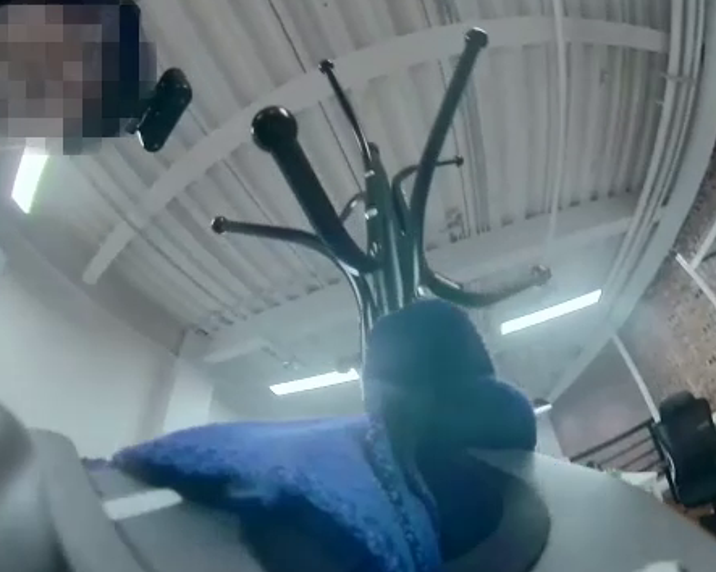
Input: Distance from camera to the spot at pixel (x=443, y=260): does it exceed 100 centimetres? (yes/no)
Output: Yes
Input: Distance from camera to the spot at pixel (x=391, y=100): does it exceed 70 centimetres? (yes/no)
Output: Yes
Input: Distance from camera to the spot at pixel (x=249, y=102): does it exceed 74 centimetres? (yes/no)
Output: Yes
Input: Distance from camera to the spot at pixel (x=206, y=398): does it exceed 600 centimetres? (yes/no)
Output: No
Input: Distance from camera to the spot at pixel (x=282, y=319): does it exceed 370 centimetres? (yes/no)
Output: No
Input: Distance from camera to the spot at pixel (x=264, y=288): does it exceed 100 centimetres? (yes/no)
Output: Yes
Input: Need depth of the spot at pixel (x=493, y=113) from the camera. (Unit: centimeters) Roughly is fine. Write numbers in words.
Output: One hundred thirty-four centimetres
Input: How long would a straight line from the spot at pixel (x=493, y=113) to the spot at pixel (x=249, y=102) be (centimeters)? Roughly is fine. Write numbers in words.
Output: One hundred fifty-nine centimetres
